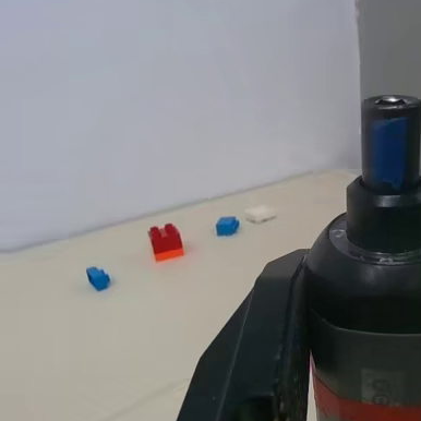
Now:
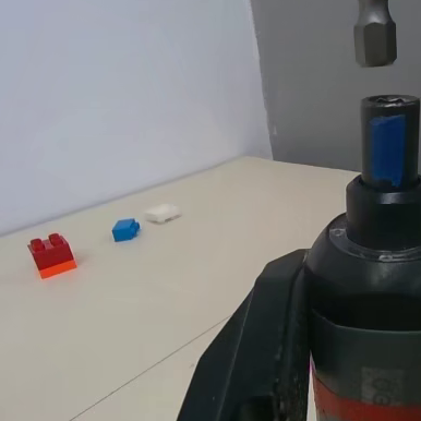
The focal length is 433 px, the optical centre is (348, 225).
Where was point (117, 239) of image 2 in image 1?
[219, 233]
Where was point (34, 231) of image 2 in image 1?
[153, 220]
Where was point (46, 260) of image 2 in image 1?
[161, 246]
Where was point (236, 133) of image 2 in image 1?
[332, 143]
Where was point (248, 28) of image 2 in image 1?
[351, 44]
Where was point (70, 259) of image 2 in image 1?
[180, 247]
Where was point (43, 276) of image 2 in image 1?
[157, 260]
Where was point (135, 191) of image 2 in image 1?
[238, 191]
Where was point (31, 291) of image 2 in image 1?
[147, 272]
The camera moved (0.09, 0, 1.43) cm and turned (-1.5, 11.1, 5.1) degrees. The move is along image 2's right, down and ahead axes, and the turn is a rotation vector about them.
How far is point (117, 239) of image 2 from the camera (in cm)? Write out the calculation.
In image 1: (219, 233)
Lens distortion: small
Corrected for the turn = (219, 233) rotated by (1.5, -11.1, -5.1) degrees = (122, 238)
Disparity in x = 122 - 117 = 5 px, too small to triangulate
Depth by eye ≈ 49.8 cm
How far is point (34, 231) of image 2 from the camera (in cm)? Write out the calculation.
In image 1: (153, 220)
Lens distortion: too large to triangulate
Depth by eye ≈ 55.3 cm
